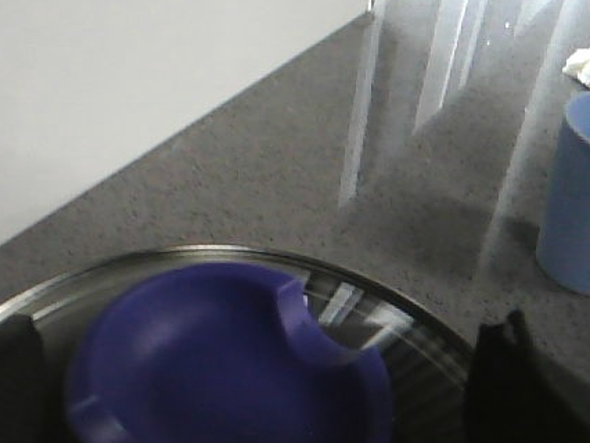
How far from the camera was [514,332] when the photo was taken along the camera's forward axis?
9.3 centimetres

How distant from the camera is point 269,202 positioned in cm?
47.2

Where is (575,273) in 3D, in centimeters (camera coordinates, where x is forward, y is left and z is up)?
(41.3, -16.4, -3.0)

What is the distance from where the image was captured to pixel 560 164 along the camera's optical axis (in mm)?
403

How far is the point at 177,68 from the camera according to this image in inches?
19.69

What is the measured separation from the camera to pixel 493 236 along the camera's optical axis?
45.9 centimetres

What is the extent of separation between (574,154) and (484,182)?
0.400ft

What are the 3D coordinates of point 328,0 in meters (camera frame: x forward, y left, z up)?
(0.648, -0.033, 0.214)

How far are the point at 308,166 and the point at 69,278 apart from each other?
1.033 ft

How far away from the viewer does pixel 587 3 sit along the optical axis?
30.48 inches

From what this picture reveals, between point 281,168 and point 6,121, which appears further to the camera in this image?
point 281,168

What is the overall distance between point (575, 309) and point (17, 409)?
14.95 inches

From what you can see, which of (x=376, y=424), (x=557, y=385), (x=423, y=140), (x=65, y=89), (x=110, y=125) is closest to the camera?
(x=557, y=385)

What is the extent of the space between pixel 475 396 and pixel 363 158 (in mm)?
430

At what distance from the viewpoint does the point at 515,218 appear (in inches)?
18.66

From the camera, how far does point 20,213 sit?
428mm

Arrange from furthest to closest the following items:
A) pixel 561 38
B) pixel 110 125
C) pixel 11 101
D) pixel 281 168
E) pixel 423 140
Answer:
pixel 561 38 → pixel 423 140 → pixel 281 168 → pixel 110 125 → pixel 11 101

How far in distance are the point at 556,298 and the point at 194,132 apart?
28.4 centimetres

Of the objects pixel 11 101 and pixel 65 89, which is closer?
pixel 11 101

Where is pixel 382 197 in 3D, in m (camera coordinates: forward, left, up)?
(0.484, -0.062, 0.017)

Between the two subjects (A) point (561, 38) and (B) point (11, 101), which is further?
(A) point (561, 38)

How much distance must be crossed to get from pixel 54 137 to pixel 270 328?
32.2cm

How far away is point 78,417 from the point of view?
5.06 inches
